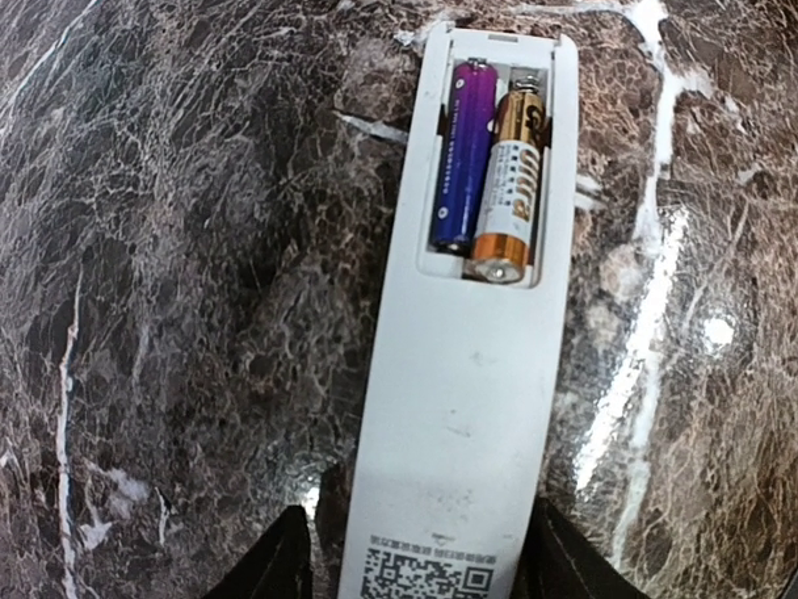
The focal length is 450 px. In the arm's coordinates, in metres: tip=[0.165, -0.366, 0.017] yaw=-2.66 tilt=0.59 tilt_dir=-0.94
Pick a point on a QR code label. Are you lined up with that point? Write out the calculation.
QR code label: at (420, 582)
Where the gripper would land: (419, 525)
Error right in the image ≈ 0.001 m
Error up in the image ≈ -0.007 m
Image right, in the arm's axes = (cos(yaw), sin(yaw)) = (cos(-2.66), sin(-2.66)) = (-0.886, -0.463)
Image up, in the arm's axes = (-sin(yaw), cos(yaw)) = (0.463, -0.886)
Move = error right × image right + error up × image up = 0.001 × (-0.886, -0.463) + (-0.007) × (0.463, -0.886) = (-0.004, 0.006) m
Goal = tip + move = (0.165, -0.366) + (-0.004, 0.006) = (0.161, -0.360) m
Distance to move = √((-0.004)² + 0.006²) = 0.007 m
Lined up (within 0.02 m)? 0.007 < 0.02, so yes
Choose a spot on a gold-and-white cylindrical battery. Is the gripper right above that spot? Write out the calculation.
Gold-and-white cylindrical battery: at (513, 179)
Where the gripper would land: (419, 525)
Error right in the image ≈ 0.021 m
Error up in the image ≈ 0.072 m
Image right, in the arm's axes = (cos(yaw), sin(yaw)) = (cos(-2.66), sin(-2.66)) = (-0.886, -0.463)
Image up, in the arm's axes = (-sin(yaw), cos(yaw)) = (0.463, -0.886)
Move = error right × image right + error up × image up = 0.021 × (-0.886, -0.463) + 0.072 × (0.463, -0.886) = (0.015, -0.074) m
Goal = tip + move = (0.165, -0.366) + (0.015, -0.074) = (0.180, -0.440) m
Distance to move = √(0.015² + (-0.074)²) = 0.076 m
Lined up (within 0.02 m)? 0.076 ≥ 0.02, so no
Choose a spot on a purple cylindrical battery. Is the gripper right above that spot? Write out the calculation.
Purple cylindrical battery: at (460, 153)
Where the gripper would land: (419, 525)
Error right in the image ≈ 0.011 m
Error up in the image ≈ 0.079 m
Image right, in the arm's axes = (cos(yaw), sin(yaw)) = (cos(-2.66), sin(-2.66)) = (-0.886, -0.463)
Image up, in the arm's axes = (-sin(yaw), cos(yaw)) = (0.463, -0.886)
Move = error right × image right + error up × image up = 0.011 × (-0.886, -0.463) + 0.079 × (0.463, -0.886) = (0.027, -0.075) m
Goal = tip + move = (0.165, -0.366) + (0.027, -0.075) = (0.192, -0.441) m
Distance to move = √(0.027² + (-0.075)²) = 0.080 m
Lined up (within 0.02 m)? 0.080 ≥ 0.02, so no
